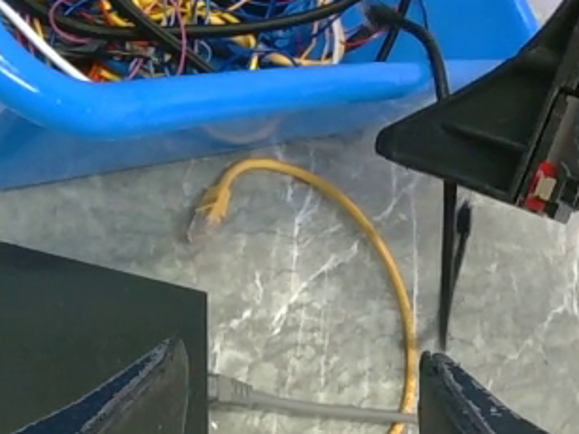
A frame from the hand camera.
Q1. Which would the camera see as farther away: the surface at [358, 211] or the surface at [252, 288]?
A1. surface at [358, 211]

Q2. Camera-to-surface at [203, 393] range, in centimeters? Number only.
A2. 32.8

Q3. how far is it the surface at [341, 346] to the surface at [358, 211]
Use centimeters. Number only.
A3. 9.5

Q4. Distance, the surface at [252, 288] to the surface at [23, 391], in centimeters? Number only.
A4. 15.4

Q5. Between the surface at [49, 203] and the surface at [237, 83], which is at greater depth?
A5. surface at [49, 203]

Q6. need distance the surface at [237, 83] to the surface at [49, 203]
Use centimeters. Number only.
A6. 12.9

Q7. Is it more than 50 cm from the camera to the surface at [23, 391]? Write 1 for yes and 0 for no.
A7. 0

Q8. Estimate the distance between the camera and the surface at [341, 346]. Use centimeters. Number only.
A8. 43.3

